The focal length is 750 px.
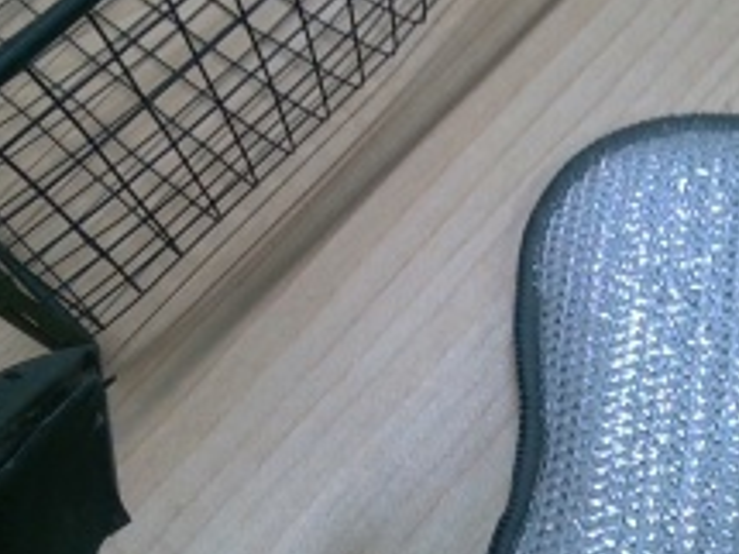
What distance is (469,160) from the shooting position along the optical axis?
0.201m

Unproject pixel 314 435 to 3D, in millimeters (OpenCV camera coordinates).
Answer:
(-13, 38, 177)

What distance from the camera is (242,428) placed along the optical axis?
0.180 meters

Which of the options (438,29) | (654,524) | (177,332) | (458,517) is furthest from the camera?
(438,29)

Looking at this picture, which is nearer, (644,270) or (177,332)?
(644,270)

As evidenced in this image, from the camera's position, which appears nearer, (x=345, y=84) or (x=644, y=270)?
(x=644, y=270)

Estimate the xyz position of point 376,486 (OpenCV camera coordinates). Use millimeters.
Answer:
(2, 48, 169)

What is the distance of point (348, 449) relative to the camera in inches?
6.85

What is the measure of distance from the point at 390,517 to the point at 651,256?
3.26 inches

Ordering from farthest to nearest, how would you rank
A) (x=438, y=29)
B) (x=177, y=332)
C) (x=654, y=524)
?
(x=438, y=29) > (x=177, y=332) > (x=654, y=524)

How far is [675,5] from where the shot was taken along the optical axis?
0.692 feet

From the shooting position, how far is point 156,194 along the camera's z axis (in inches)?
8.30

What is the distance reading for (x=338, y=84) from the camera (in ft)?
0.711

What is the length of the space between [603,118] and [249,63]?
0.103m

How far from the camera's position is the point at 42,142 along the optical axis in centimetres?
22.4

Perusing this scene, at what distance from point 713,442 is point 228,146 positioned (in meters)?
0.136

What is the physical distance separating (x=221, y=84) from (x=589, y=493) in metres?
0.153

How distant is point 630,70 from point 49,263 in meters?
0.166

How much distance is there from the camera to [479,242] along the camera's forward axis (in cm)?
19.0

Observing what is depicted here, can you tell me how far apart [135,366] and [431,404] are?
7.6cm

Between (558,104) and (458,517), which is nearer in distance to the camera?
(458,517)

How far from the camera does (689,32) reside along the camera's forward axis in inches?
8.13

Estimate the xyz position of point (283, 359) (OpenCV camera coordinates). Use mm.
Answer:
(-21, 21, 185)
